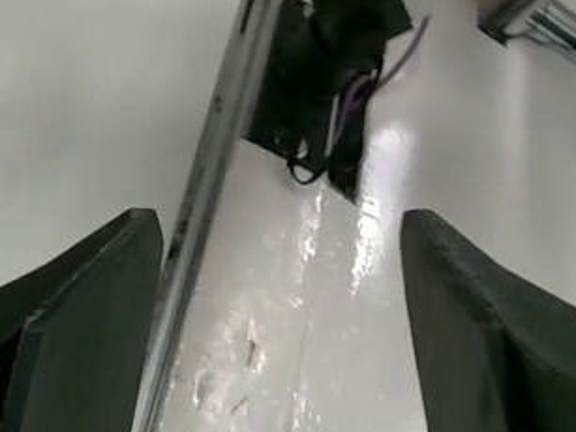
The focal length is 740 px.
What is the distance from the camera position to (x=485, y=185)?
75.6 cm

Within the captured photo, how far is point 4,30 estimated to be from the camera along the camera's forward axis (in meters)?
0.520

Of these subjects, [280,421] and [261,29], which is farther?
[261,29]

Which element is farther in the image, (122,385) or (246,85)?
(246,85)

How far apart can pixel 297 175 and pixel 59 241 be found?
21.3 centimetres

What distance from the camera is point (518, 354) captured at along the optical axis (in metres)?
0.075

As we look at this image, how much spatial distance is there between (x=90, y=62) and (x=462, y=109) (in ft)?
1.382

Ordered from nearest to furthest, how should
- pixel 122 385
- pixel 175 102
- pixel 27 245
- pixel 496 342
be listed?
pixel 496 342 < pixel 122 385 < pixel 27 245 < pixel 175 102

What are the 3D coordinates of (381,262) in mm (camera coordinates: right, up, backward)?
(79, -37, -620)

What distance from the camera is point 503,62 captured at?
90.2 centimetres

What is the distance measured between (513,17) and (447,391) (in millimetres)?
899

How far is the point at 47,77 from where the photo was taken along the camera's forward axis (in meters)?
0.522

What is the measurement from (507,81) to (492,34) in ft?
0.256

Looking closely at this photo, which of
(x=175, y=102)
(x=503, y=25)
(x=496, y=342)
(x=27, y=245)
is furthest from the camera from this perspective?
(x=503, y=25)

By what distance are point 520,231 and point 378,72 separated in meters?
0.223

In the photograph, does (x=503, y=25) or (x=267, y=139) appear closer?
(x=267, y=139)

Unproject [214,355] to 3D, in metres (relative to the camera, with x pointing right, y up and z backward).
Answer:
(-0.048, -0.091, -0.495)

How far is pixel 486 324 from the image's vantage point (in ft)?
0.282

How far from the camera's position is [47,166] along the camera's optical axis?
0.492 m

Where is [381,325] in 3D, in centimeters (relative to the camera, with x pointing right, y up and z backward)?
(7.4, -8.5, -58.8)

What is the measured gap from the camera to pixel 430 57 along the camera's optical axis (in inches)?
32.02

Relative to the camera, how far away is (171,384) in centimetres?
47.0

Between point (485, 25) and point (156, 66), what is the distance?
20.08 inches
